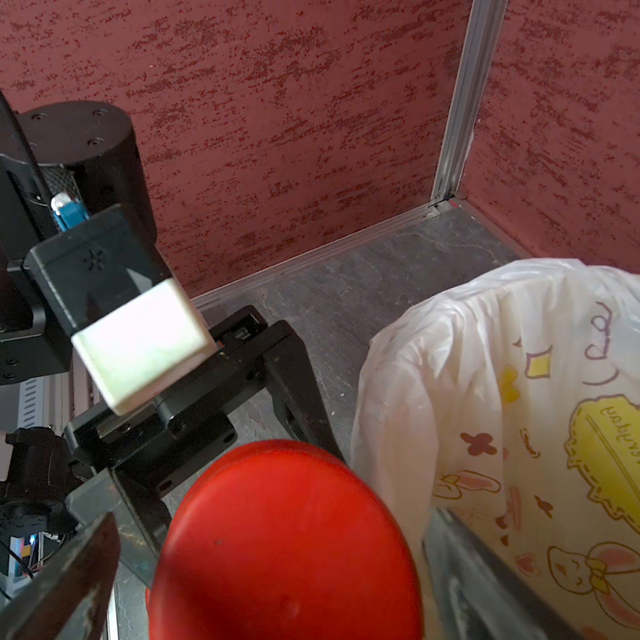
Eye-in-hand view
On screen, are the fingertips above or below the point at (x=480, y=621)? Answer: Above
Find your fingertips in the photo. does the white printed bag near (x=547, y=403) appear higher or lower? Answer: Higher
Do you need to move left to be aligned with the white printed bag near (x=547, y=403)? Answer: Nope
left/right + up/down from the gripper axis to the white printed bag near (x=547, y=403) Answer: Right: 7.2 in, down: 2.6 in
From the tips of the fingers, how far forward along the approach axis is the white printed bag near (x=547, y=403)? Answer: 5.4 in
